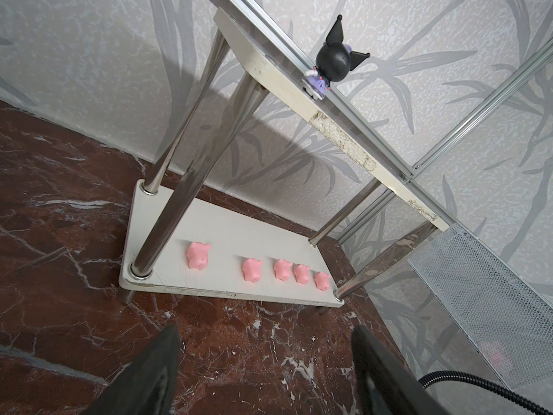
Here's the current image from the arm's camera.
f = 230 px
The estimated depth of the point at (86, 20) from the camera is 0.406 m.
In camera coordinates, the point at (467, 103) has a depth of 0.798 m.
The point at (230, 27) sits 0.224 m from the camera.
